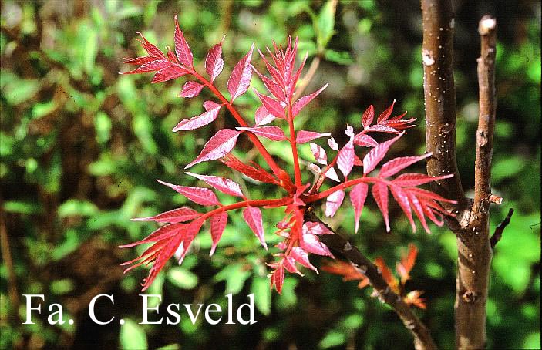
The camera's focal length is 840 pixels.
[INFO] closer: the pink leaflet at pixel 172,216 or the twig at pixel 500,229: The pink leaflet
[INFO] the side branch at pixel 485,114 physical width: 1.1 cm
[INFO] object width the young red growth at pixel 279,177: 24.9 cm
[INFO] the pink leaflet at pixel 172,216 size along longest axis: 4.7 cm
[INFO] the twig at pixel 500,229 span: 3.7 cm
